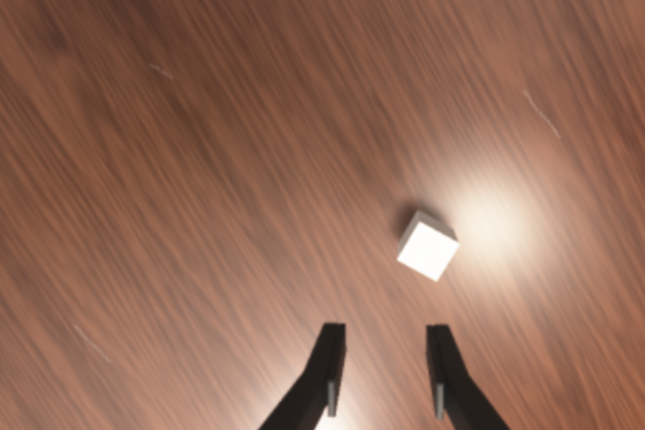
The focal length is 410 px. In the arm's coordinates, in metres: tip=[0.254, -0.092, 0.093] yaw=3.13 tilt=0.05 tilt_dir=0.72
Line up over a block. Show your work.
Block: pixel (427, 244)
Going straight down, the gripper lands at: (391, 247)
Gap right in the image ≈ 0.018 m
Gap up in the image ≈ 0.011 m
Image right, in the arm's axes = (cos(yaw), sin(yaw)) = (cos(3.13), sin(3.13)) = (-1.000, 0.012)
Image up, in the arm's axes = (-sin(yaw), cos(yaw)) = (-0.012, -1.000)
Move = gap right × image right + gap up × image up = 0.018 × (-1.000, 0.012) + 0.011 × (-0.012, -1.000) = (-0.018, -0.011) m
Goal = tip + move = (0.254, -0.092) + (-0.018, -0.011) = (0.236, -0.103) m
Length of the move = √((-0.018)² + (-0.011)²) = 0.021 m
Lined up already (within 0.02 m)? 0.021 ≥ 0.02, so no
